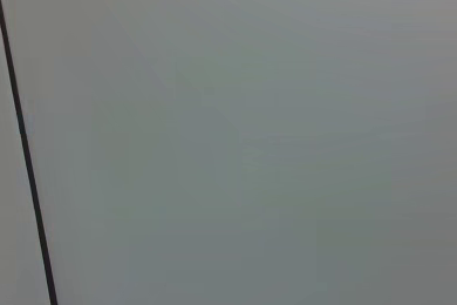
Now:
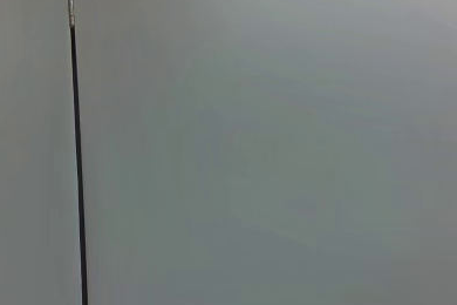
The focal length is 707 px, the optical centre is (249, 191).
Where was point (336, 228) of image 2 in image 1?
[288, 61]
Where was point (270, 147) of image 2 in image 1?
out of view
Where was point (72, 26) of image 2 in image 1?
out of view
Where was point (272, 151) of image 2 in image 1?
out of view
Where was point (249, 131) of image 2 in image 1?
out of view
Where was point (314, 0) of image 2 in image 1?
out of view
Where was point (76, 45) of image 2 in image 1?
out of view
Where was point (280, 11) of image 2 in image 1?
out of view
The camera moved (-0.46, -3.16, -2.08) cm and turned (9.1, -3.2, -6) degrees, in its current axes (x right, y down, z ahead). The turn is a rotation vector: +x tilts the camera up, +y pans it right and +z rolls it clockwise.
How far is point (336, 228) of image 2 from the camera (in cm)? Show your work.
In image 1: (288, 61)
Lens distortion: small
Without the rotation = (288, 61) rotated by (-9.1, 3.2, 6) degrees = (334, 181)
Parallax in y = 181 − 228 = -47 px
Pixels from centre = 181 − 191 = -10 px
Depth = (focal length × move down − pixels from centre × move ahead) ÷ parallax = (707 × (-3.16) − (-10) × (-2.08)) ÷ (-47) = (-2234.12 − 20.8) ÷ (-47) = -2254.92 ÷ (-47) = 48.0 cm
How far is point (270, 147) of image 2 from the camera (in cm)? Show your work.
In image 1: out of view, so can't triangulate
Estimated depth ≈ 51.7 cm
